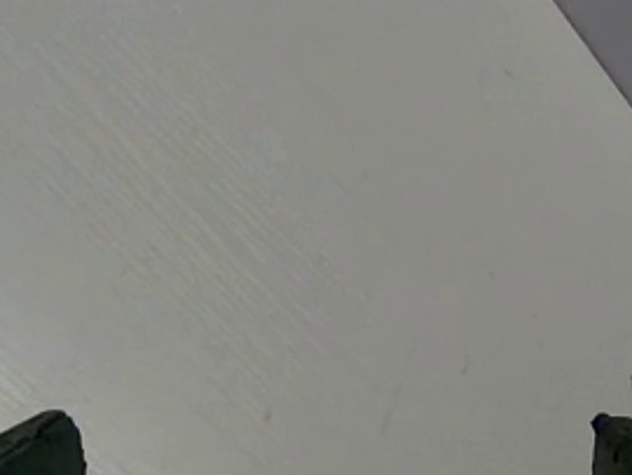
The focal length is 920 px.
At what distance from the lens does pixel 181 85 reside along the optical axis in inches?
16.13

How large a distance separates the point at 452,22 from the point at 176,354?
268mm

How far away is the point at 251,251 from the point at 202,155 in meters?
0.046

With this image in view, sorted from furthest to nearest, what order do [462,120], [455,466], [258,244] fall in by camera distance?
[462,120]
[455,466]
[258,244]

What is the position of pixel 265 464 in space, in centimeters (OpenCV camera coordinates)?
(-2.1, 9.5, 37.7)

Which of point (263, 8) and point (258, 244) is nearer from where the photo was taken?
point (258, 244)

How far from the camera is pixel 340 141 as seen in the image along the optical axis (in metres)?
0.454

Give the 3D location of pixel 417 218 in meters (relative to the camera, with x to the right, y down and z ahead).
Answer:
(0.052, -0.009, 0.469)

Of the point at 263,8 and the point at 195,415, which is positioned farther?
the point at 263,8

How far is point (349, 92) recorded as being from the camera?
1.534ft

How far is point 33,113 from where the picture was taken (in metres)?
0.366

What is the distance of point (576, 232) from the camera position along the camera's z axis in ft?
1.784

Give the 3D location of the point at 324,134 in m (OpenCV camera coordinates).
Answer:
(0.005, -0.048, 0.449)

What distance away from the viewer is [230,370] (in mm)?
381

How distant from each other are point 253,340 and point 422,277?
108 mm

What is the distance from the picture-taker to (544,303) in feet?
1.669

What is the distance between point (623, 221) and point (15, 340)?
1.281ft

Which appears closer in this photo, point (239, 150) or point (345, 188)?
point (239, 150)

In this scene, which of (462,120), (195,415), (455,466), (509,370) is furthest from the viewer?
(462,120)

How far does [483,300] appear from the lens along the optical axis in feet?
1.578

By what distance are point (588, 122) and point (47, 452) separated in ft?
1.660

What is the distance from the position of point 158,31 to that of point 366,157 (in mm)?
117

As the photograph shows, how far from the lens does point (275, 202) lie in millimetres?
420
